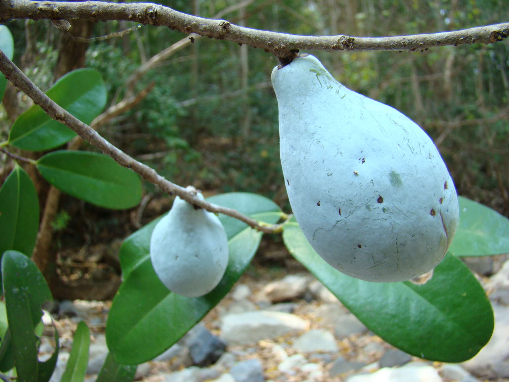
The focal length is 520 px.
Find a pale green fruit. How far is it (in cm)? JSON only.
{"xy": [362, 177], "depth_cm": 17.3}
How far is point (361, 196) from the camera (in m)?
0.17
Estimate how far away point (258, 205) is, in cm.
30.0
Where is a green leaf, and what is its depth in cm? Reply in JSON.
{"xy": [411, 305], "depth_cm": 23.3}
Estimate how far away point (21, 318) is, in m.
0.23
